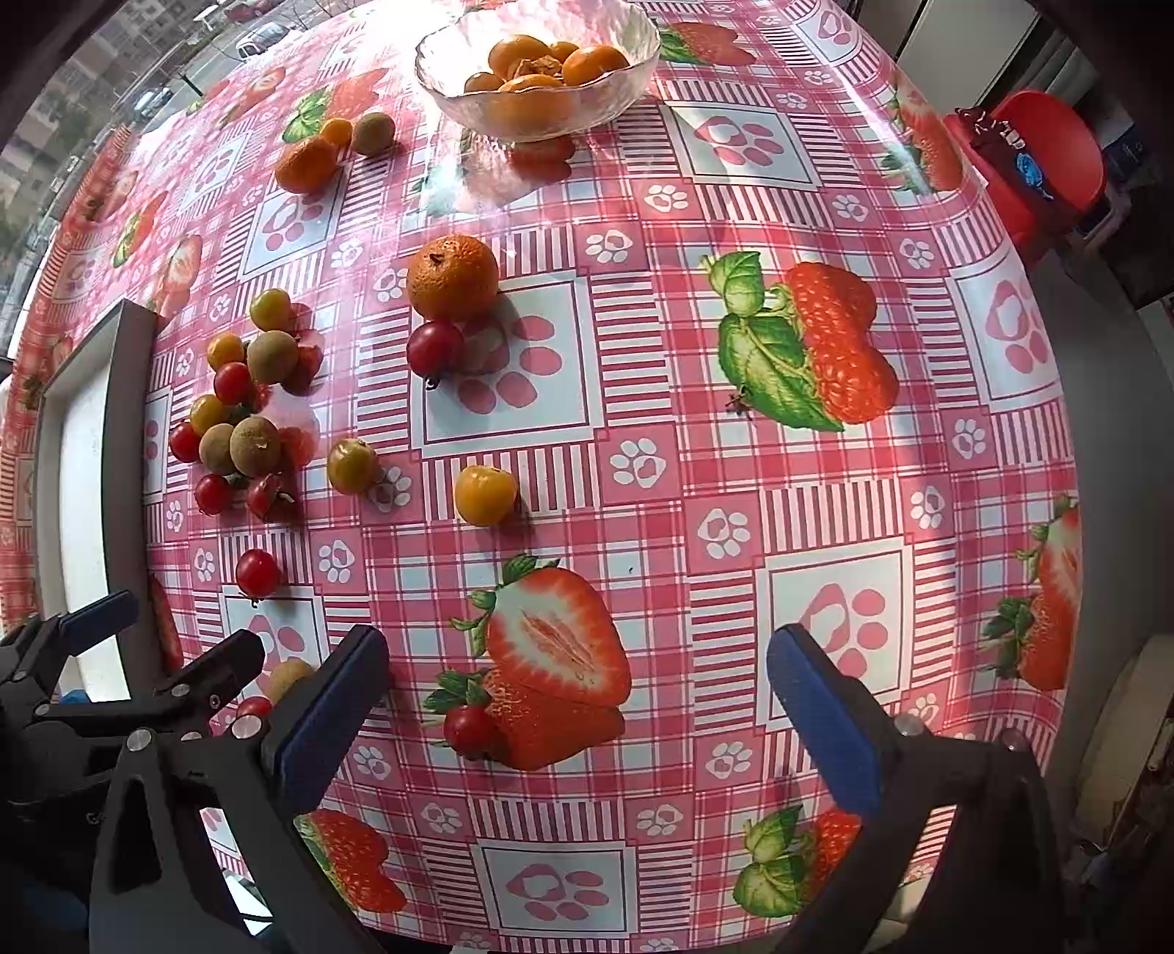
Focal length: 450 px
Operator: need width of the yellow-orange tomato at (483, 492)
Robot: 2.2 cm
Operator: Give me the depth of the red cherry tomato at (189, 435).
a. 1.8 cm
b. 7.8 cm
c. 16.4 cm
d. 3.7 cm
Robot: c. 16.4 cm
Operator: How far is the orange at (454, 269) located from the yellow-orange tomato at (483, 492)?
a. 8.0 cm
b. 11.3 cm
Robot: a. 8.0 cm
